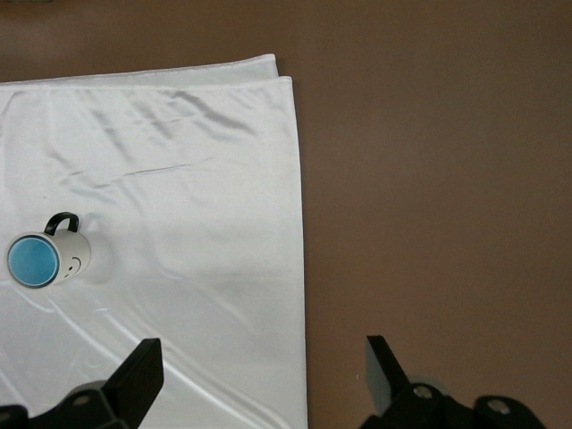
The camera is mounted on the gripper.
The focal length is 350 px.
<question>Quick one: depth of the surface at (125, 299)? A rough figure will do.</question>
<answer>63 centimeters</answer>
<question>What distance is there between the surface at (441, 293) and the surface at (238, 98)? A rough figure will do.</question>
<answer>48 centimeters</answer>
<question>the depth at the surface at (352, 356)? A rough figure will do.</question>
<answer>62 centimeters</answer>
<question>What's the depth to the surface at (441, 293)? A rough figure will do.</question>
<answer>60 centimeters</answer>
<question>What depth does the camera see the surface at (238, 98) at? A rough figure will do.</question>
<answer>58 centimeters</answer>
